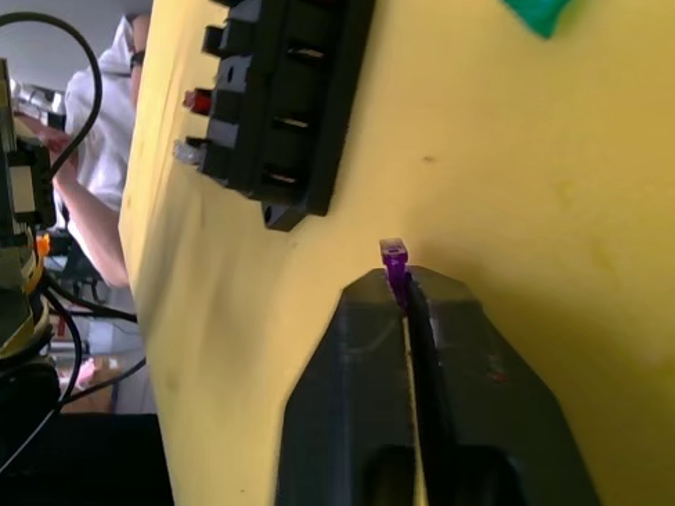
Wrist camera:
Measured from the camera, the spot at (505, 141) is 10 cm away.
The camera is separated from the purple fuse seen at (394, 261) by 10 cm.
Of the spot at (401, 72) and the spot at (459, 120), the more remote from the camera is the spot at (401, 72).
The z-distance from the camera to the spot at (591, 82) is 8 cm.
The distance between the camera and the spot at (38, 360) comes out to 42 cm.
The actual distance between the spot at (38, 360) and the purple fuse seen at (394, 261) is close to 41 cm.
